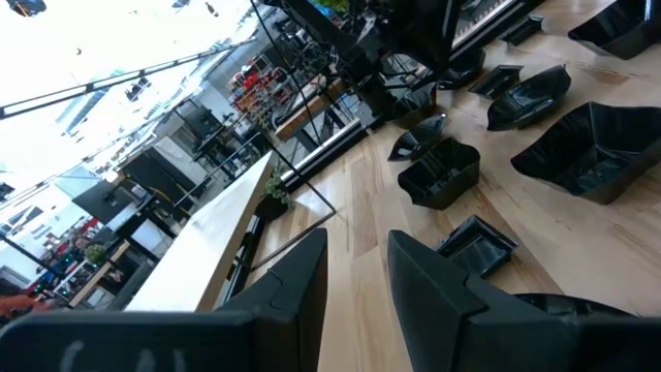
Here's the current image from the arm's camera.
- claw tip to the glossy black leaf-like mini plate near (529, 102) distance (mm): 407
